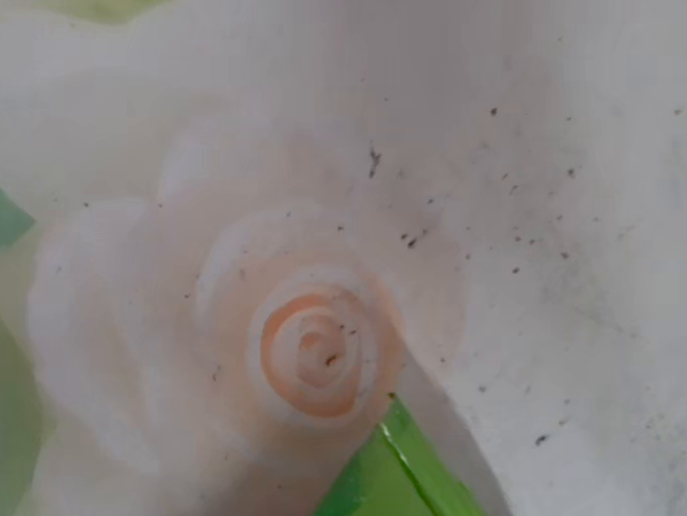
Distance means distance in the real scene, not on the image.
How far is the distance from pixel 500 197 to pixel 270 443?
7.1cm

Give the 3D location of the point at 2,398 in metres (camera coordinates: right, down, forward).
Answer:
(-0.064, 0.025, 0.115)

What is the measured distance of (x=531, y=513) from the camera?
162 mm

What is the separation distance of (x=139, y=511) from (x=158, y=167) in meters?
0.064

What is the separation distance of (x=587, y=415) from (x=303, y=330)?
2.96 inches

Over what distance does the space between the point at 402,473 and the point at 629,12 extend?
0.358ft

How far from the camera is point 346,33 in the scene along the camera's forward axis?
13.4 centimetres

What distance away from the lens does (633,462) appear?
6.76 inches

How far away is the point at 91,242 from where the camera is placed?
0.118 metres

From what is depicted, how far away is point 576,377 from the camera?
163 millimetres

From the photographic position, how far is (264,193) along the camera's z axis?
0.428ft

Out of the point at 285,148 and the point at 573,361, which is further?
the point at 573,361

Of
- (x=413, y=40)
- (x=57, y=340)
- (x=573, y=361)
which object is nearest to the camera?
(x=57, y=340)

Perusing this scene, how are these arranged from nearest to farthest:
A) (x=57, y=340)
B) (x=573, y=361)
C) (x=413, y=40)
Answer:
1. (x=57, y=340)
2. (x=413, y=40)
3. (x=573, y=361)

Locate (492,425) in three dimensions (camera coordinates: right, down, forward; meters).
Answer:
(0.033, 0.036, 0.155)

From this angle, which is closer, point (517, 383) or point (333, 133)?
point (333, 133)

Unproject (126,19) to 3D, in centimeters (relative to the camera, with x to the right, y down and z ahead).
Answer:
(-4.1, -4.1, 11.8)

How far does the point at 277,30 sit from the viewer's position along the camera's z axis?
0.422 ft

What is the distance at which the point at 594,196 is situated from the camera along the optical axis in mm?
160

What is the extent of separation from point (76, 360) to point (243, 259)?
37 mm

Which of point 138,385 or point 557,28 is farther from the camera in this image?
point 557,28

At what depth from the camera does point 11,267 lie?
0.114 metres

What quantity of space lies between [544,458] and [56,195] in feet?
0.403
